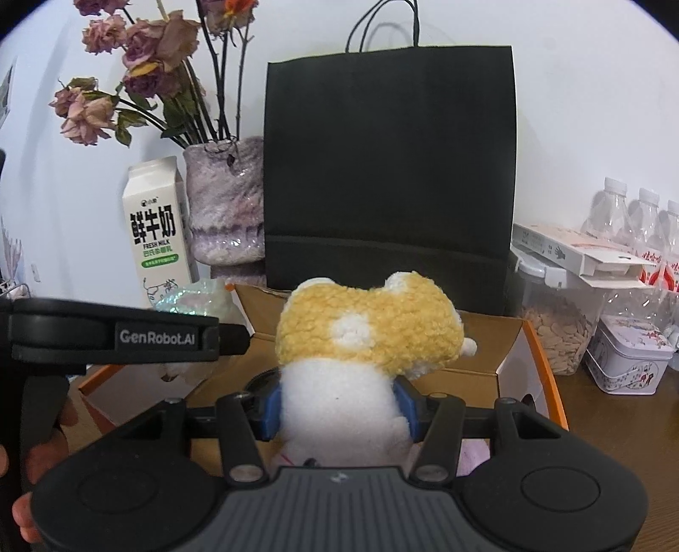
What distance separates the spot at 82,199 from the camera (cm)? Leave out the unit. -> 57
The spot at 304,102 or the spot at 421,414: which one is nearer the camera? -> spot at 421,414
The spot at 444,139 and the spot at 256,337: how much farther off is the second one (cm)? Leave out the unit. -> 14
